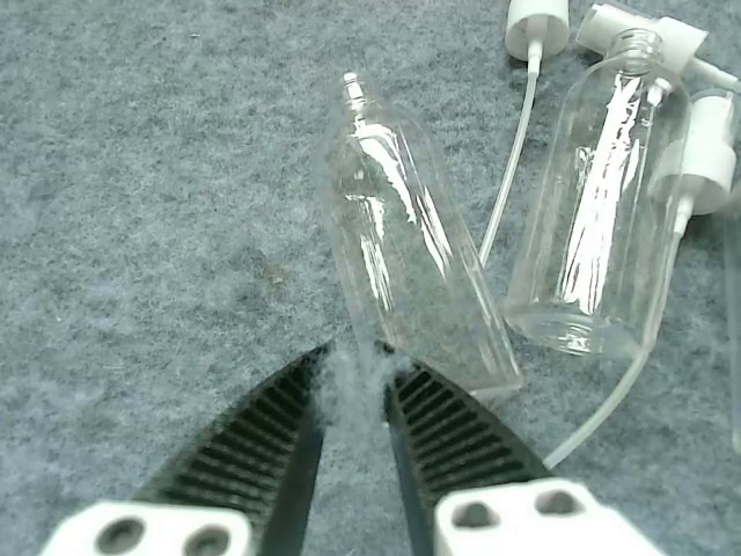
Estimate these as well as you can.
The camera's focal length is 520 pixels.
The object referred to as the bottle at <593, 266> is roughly 0.119 m long.
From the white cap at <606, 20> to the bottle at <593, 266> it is 0.103 m.
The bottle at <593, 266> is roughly 0.047 m across.
